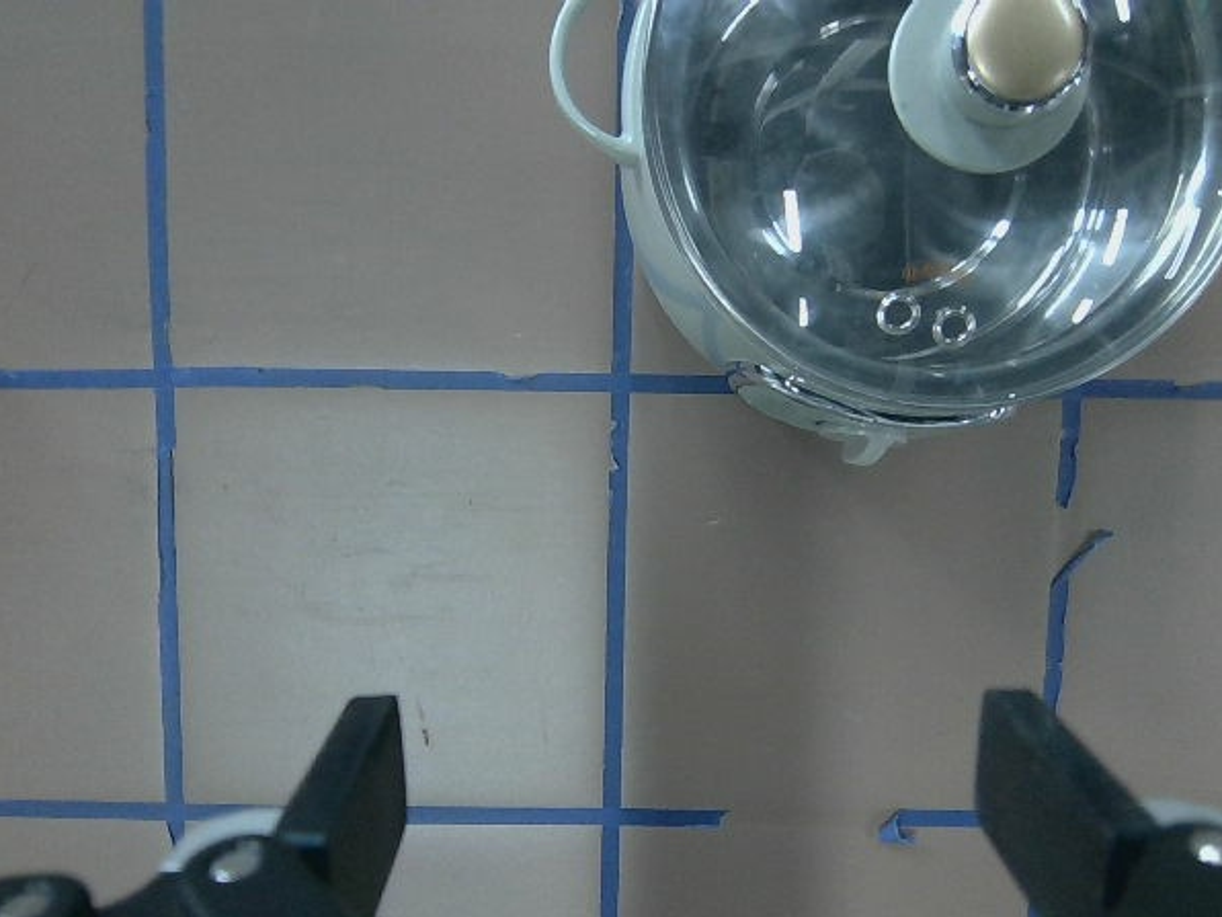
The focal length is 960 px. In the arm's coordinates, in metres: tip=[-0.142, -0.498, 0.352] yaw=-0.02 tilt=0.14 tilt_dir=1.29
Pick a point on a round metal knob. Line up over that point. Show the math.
Round metal knob: pixel (1020, 48)
Where the gripper would land: (633, 515)
Gap right in the image ≈ 0.118 m
Gap up in the image ≈ 0.165 m
Image right, in the arm's axes = (cos(yaw), sin(yaw)) = (cos(-0.02), sin(-0.02)) = (1.000, -0.020)
Image up, in the arm's axes = (-sin(yaw), cos(yaw)) = (0.020, 1.000)
Move = gap right × image right + gap up × image up = 0.118 × (1.000, -0.020) + 0.165 × (0.020, 1.000) = (0.121, 0.163) m
Goal = tip + move = (-0.142, -0.498) + (0.121, 0.163) = (-0.021, -0.335) m
Length of the move = √(0.121² + 0.163²) = 0.203 m
Lined up already (within 0.02 m)? 0.203 ≥ 0.02, so no
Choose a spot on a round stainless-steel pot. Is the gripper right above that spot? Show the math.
Round stainless-steel pot: pixel (663, 288)
Where the gripper would land: (633, 515)
Gap right in the image ≈ 0.012 m
Gap up in the image ≈ 0.107 m
Image right, in the arm's axes = (cos(yaw), sin(yaw)) = (cos(-0.02), sin(-0.02)) = (1.000, -0.020)
Image up, in the arm's axes = (-sin(yaw), cos(yaw)) = (0.020, 1.000)
Move = gap right × image right + gap up × image up = 0.012 × (1.000, -0.020) + 0.107 × (0.020, 1.000) = (0.014, 0.107) m
Goal = tip + move = (-0.142, -0.498) + (0.014, 0.107) = (-0.128, -0.391) m
Length of the move = √(0.014² + 0.107²) = 0.108 m
Lined up (within 0.02 m)? 0.108 ≥ 0.02, so no
